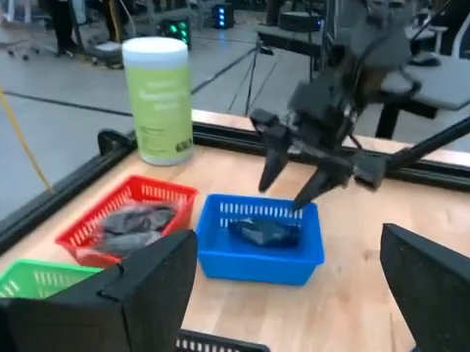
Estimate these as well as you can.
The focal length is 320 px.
Prompt: I need to line up with the dark navy packet at <263, 233>. How far sideways? (Unit: metres) Answer in JSON. Count left as positive.
Response: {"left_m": 0.003}

Prompt: How far does the dark navy packet at <263, 233> lie from the point of view of this shot? (Unit: metres) Answer in JSON.
Response: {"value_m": 0.441}

